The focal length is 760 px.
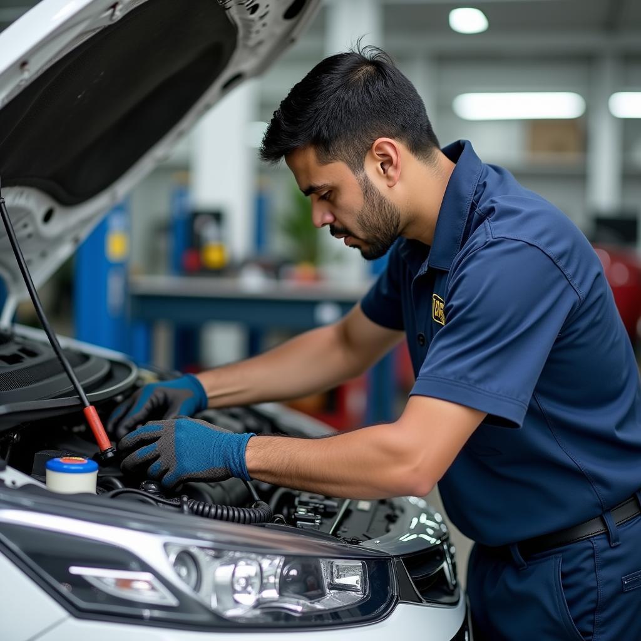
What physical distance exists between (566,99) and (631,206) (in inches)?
64.4

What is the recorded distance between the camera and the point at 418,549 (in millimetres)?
1260

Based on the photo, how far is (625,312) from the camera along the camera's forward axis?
22.6 ft

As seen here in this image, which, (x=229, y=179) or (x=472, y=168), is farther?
(x=229, y=179)

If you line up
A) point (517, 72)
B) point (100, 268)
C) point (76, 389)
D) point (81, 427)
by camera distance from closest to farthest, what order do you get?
point (76, 389) < point (81, 427) < point (100, 268) < point (517, 72)

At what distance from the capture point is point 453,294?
1.14 metres

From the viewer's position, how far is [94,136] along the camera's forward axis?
1.57 m

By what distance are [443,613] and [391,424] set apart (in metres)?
0.33

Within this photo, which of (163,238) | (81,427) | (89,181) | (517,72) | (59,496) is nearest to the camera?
(59,496)

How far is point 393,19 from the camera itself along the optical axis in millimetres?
8562

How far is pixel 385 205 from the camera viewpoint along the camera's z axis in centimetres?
130

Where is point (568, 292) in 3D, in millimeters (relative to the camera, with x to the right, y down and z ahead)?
(377, -42, 1150)

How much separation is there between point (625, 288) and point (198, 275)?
3956 mm

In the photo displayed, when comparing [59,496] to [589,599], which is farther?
[589,599]

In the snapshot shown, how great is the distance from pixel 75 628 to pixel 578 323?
0.84 meters

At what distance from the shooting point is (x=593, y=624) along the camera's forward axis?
4.21 feet

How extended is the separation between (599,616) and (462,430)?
482 millimetres

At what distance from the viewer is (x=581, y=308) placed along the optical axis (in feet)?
3.93

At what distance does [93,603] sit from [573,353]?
0.80m

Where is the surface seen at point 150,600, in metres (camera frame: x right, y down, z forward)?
(-0.20, 0.32, 0.87)

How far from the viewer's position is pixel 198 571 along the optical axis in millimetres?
904

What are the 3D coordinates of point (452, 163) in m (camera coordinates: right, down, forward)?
(0.25, -0.29, 1.41)

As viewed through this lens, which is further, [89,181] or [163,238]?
[163,238]
